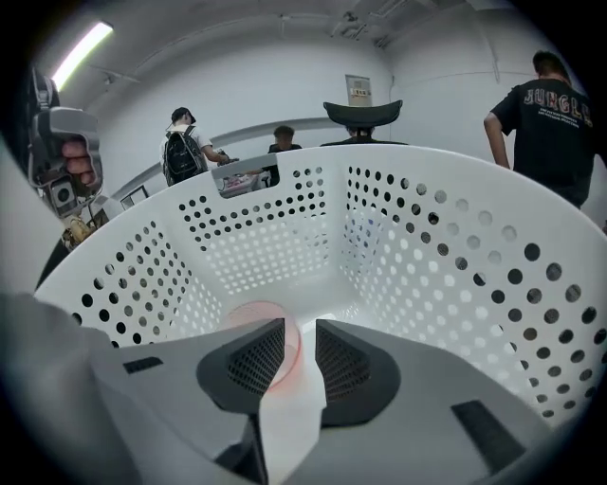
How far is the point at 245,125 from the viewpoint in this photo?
5.428ft

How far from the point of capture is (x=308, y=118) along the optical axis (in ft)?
5.83

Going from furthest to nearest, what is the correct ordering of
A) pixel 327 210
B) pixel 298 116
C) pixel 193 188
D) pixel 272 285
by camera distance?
pixel 298 116
pixel 272 285
pixel 327 210
pixel 193 188

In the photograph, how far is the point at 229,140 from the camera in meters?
1.76

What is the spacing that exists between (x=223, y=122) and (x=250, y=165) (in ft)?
8.11

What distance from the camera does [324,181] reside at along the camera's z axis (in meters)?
0.19

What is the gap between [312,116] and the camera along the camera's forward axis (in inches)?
68.08

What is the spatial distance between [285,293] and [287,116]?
2485mm

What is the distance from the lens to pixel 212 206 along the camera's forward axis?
0.547 feet

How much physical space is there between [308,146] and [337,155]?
2.42 meters

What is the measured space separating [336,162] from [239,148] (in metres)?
2.44

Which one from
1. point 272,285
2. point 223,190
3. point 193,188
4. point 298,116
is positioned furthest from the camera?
point 298,116

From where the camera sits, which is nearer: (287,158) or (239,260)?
(287,158)

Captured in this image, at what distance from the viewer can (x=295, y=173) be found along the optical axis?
17.6cm

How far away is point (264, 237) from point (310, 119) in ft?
8.33

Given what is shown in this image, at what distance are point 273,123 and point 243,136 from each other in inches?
19.64

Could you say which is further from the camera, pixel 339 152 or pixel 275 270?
pixel 275 270

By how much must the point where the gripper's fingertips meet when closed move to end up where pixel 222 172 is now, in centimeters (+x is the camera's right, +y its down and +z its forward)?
(-8.7, -14.5, 4.3)

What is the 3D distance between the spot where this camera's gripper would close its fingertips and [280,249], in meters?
0.14

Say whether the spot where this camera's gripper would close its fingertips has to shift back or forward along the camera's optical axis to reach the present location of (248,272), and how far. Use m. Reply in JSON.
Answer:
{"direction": "forward", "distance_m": 0.131}

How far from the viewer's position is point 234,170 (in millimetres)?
153

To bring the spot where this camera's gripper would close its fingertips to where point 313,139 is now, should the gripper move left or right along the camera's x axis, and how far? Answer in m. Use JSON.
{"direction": "right", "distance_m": 0.216}

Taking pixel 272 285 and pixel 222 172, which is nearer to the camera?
pixel 222 172

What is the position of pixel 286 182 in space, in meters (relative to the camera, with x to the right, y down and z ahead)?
(-0.018, -0.086, 0.177)

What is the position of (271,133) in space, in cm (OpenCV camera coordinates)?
(-43.6, -176.4, 183.0)

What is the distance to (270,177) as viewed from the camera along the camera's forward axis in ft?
5.65

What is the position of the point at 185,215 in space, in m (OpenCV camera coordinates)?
(-0.153, -0.044, 0.160)
